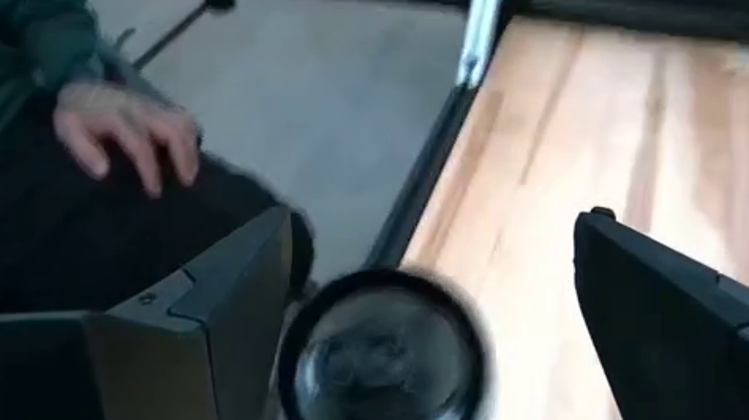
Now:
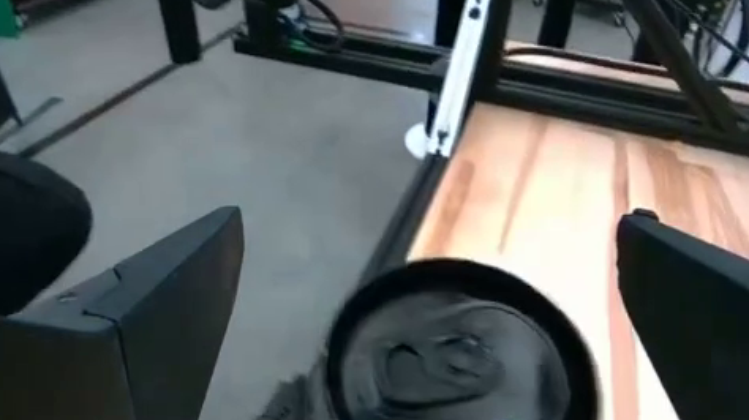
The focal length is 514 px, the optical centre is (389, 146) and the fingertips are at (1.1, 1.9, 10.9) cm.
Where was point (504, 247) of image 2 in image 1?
[527, 177]
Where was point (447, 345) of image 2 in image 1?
[374, 346]
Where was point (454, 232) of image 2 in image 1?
[479, 165]
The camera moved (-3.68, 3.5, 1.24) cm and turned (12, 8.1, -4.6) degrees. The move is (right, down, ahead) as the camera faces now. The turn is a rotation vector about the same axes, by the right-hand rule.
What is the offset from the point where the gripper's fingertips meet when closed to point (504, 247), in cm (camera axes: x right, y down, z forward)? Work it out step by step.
Match in image 1: (527, 177)
Lens distortion: small
Corrected for the turn = (527, 177) rotated by (-12, -8.1, 4.6) degrees = (448, 294)
Parallax in x = 448 − 504 = -56 px
Pixels from centre = 448 − 389 = 59 px
Depth = (focal length × move right − pixels from centre × move ahead) ÷ parallax = (514 × (-3.68) − 59 × 1.24) ÷ (-56) = (-1891.52 − 73.16) ÷ (-56) = -1964.68 ÷ (-56) = 35.1 cm
Right of the camera = (x − centre x) × depth ÷ focal length = (504 − 389) × 35.1 ÷ 514 = 7.9 cm
Down from the camera = (y − centre y) × depth ÷ focal length = (247 − 146) × 35.1 ÷ 514 = 6.9 cm
From the fingertips = (right, down, depth) − fingertips = (7.9, 6.9, 35.1) − (1.1, 1.9, 10.9) = (6.8, 5.0, 24.2) cm
Is that point where the fingertips would close? no
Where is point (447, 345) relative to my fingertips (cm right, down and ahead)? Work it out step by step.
Match in image 1: (374, 346)
Lens distortion: small
Corrected for the turn = (374, 346) rotated by (-12, -8.1, 4.6) degrees = (271, 483)
Parallax in x = 271 − 447 = -176 px
Pixels from centre = 271 − 389 = -118 px
Depth = (focal length × move right − pixels from centre × move ahead) ÷ parallax = (514 × (-3.68) − (-118) × 1.24) ÷ (-176) = (-1891.52 − (-146.32)) ÷ (-176) = -1745.2 ÷ (-176) = 9.9 cm
Right of the camera = (x − centre x) × depth ÷ focal length = (447 − 389) × 9.9 ÷ 514 = 1.1 cm
Down from the camera = (y − centre y) × depth ÷ focal length = (345 − 146) × 9.9 ÷ 514 = 3.8 cm
From the fingertips = (right, down, depth) − fingertips = (1.1, 3.8, 9.9) − (1.1, 1.9, 10.9) = (0.0, 1.9, -1.0) cm
Is that point where the fingertips would close? maybe
